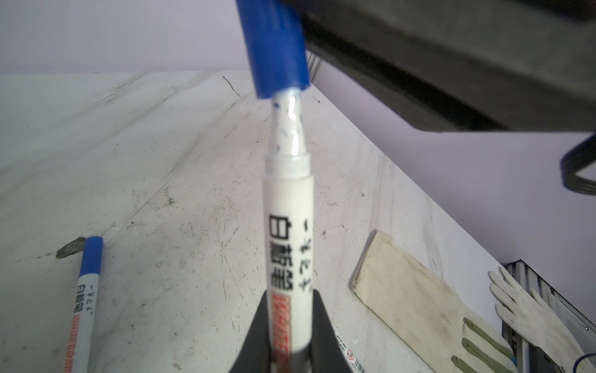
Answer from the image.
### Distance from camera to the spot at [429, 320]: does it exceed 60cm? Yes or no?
No.

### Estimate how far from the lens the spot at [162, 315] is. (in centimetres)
19.7cm.

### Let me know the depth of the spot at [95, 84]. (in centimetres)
32.2cm.

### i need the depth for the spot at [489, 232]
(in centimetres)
50.9cm.

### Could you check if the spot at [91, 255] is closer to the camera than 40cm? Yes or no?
Yes.

